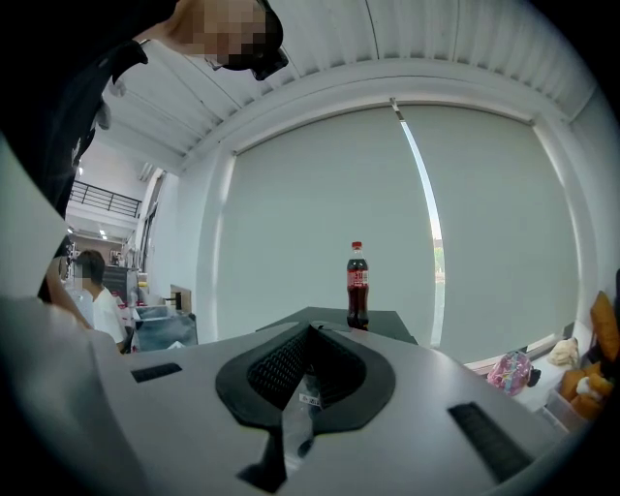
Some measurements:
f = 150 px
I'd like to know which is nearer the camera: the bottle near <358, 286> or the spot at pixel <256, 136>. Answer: bottle near <358, 286>
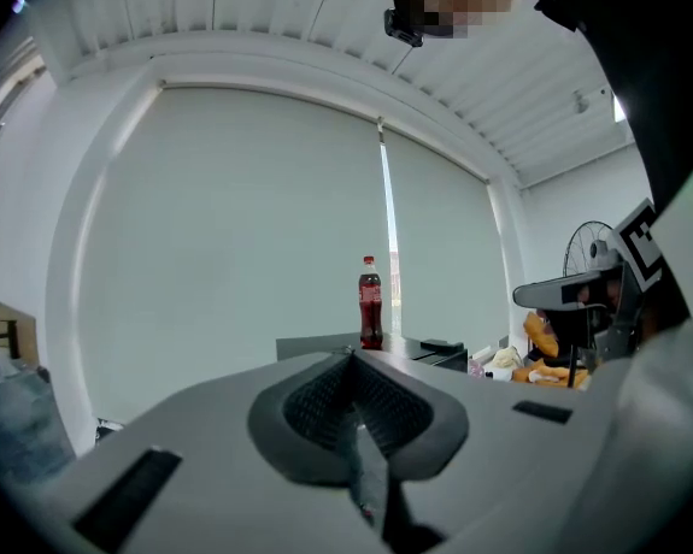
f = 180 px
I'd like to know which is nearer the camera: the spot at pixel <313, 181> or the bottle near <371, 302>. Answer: bottle near <371, 302>
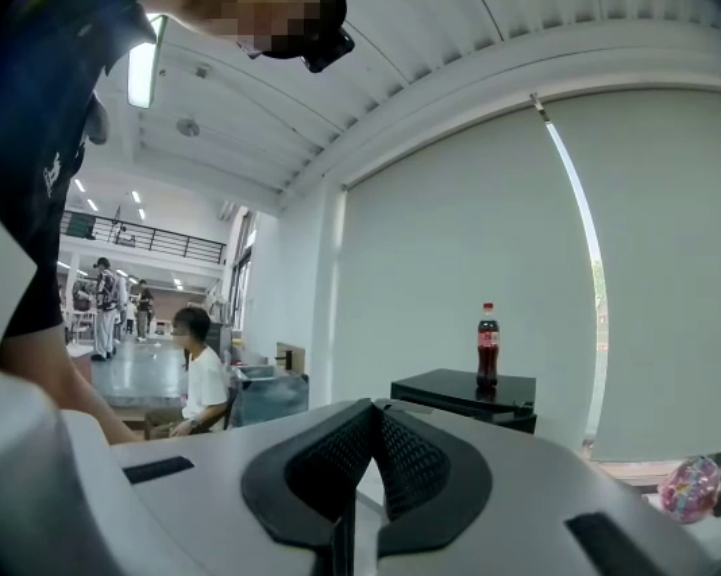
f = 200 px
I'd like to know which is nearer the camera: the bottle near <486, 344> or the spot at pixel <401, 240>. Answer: bottle near <486, 344>
